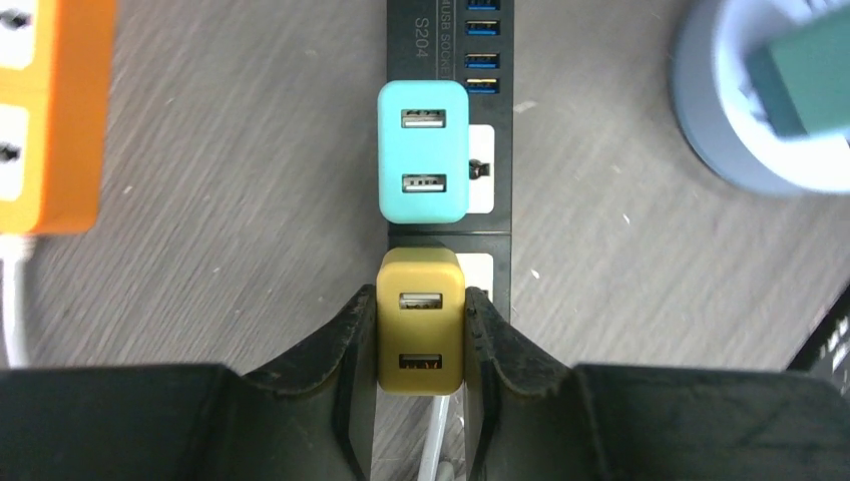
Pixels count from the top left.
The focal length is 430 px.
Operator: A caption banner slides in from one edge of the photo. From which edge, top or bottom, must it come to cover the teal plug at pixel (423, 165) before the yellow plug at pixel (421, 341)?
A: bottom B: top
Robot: B: top
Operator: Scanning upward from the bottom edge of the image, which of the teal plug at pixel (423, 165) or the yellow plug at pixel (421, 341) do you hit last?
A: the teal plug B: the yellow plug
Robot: A: the teal plug
